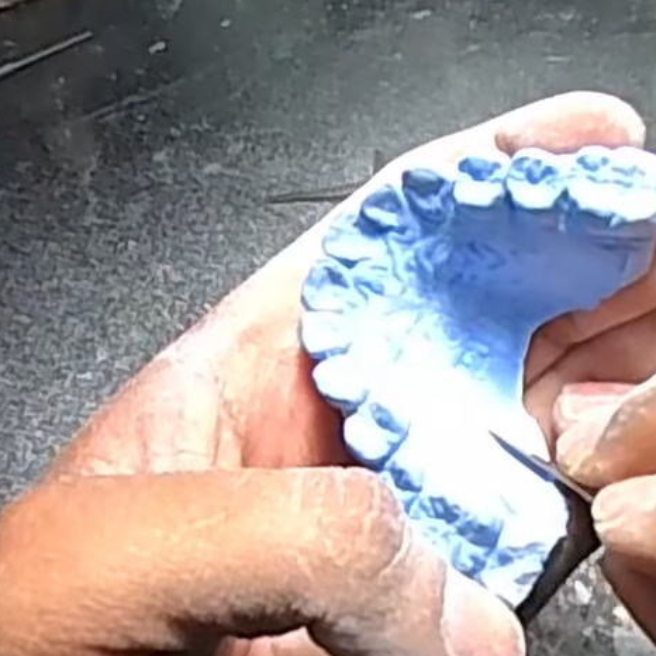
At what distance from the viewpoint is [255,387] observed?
0.513 feet

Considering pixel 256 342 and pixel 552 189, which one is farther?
pixel 256 342

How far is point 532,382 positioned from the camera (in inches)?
6.37

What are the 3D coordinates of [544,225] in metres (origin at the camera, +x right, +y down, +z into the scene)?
(0.031, -0.015, 0.142)

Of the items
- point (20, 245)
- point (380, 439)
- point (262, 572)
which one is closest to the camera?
point (262, 572)

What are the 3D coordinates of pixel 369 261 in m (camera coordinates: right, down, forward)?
(0.007, -0.010, 0.155)

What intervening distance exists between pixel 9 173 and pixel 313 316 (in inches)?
10.73

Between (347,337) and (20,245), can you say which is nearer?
(347,337)

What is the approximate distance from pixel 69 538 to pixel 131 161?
280 millimetres

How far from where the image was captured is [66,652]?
4.67 inches

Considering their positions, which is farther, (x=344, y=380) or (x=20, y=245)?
(x=20, y=245)

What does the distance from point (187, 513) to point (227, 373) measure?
3.6 centimetres

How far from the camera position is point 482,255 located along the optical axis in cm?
15.2

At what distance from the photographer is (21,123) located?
41.4 centimetres

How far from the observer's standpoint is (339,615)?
0.404ft

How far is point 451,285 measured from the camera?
15.6 centimetres

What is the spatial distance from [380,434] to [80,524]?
4.5 centimetres

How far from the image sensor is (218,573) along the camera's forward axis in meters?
0.120

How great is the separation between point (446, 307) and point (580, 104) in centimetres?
3.8

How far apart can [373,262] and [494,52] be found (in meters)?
0.276

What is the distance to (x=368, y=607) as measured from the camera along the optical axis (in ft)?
0.406

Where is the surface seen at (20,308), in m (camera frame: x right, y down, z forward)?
(-0.101, -0.007, 0.341)

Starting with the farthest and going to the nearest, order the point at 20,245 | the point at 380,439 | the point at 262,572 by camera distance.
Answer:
the point at 20,245, the point at 380,439, the point at 262,572
